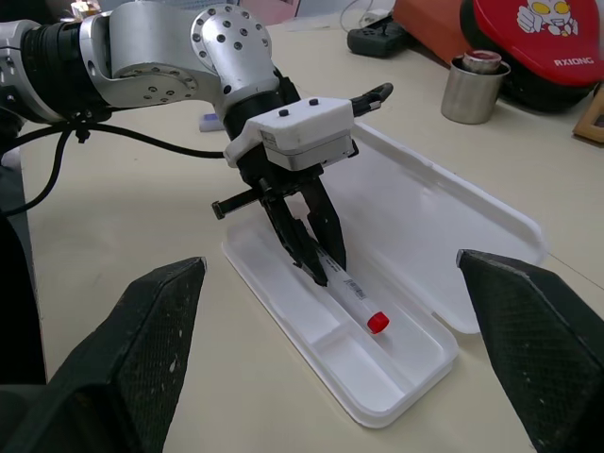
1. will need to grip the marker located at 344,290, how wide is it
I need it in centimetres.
2.1 centimetres
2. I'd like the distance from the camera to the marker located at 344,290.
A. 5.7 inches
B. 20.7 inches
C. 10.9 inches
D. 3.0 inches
C
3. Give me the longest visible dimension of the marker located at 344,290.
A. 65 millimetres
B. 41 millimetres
A
